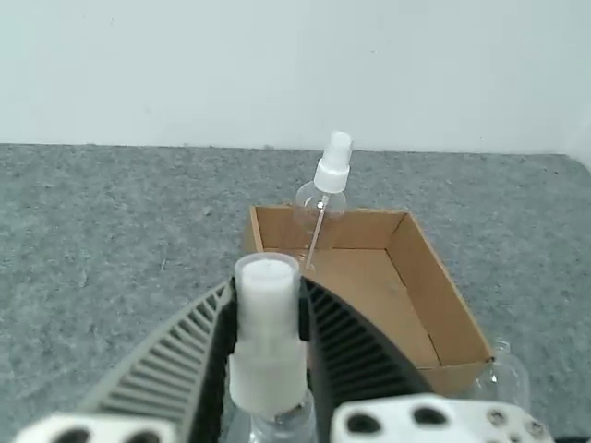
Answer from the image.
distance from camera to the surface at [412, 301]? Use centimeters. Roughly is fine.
38 centimeters

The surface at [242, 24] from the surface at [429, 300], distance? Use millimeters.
320 millimeters

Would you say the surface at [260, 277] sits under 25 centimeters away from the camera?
yes

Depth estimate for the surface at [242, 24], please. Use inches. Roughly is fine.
16 inches

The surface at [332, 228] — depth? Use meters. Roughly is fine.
0.33 meters

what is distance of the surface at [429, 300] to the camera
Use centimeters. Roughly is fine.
36 centimeters

